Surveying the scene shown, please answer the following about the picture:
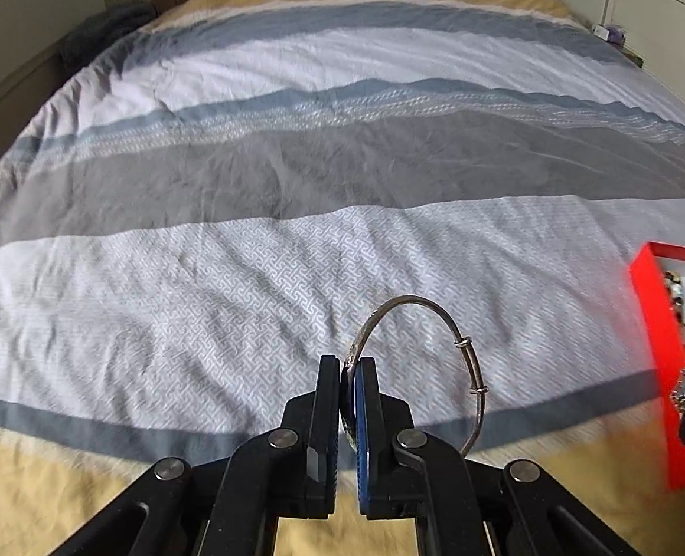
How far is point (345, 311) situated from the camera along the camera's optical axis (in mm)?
243

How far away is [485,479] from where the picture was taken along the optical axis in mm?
70

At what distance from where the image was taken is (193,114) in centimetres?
43.9

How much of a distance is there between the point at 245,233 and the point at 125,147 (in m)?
0.271

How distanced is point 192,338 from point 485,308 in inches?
7.98

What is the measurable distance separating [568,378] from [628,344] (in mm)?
67

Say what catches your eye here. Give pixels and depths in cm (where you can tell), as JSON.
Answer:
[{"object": "bangle", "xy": [433, 309]}, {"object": "bed", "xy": [279, 236], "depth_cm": 28.6}]

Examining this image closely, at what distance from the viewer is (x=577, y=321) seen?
0.730 feet

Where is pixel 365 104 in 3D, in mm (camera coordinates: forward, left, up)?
(413, -28, 214)

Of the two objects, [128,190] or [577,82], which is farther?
[577,82]

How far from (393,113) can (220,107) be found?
0.788ft

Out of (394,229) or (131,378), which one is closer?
(131,378)

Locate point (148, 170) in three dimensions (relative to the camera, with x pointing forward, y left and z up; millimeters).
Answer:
(361, 222, 123)

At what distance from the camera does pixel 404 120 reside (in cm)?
38.3

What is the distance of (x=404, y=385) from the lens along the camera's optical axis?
210 millimetres

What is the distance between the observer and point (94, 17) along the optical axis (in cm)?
105.4

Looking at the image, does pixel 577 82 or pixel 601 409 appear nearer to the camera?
pixel 601 409

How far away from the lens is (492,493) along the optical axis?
0.067 m
